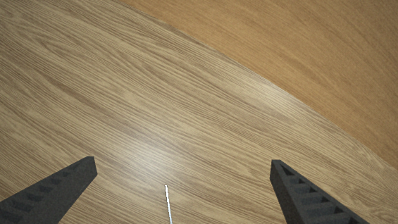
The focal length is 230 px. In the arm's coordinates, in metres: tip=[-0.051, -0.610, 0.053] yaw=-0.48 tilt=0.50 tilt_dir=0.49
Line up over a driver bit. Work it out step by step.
Driver bit: pixel (170, 219)
Going straight down, the gripper lands at: (161, 158)
Gap right in the image: about 0.009 m
Gap up in the image: about -0.067 m
Image right, in the arm's axes = (cos(yaw), sin(yaw)) = (cos(-0.48), sin(-0.48)) = (0.887, -0.462)
Image up, in the arm's axes = (-sin(yaw), cos(yaw)) = (0.462, 0.887)
Move = gap right * image right + gap up * image up = 0.009 * (0.887, -0.462) + (-0.067) * (0.462, 0.887) = (-0.023, -0.064) m
New position = tip + move = (-0.051, -0.610) + (-0.023, -0.064) = (-0.074, -0.674) m
Distance to move = sqrt((-0.023)^2 + (-0.064)^2) = 0.068 m
Lined up already (within 0.02 m)? 0.068 >= 0.02, so no
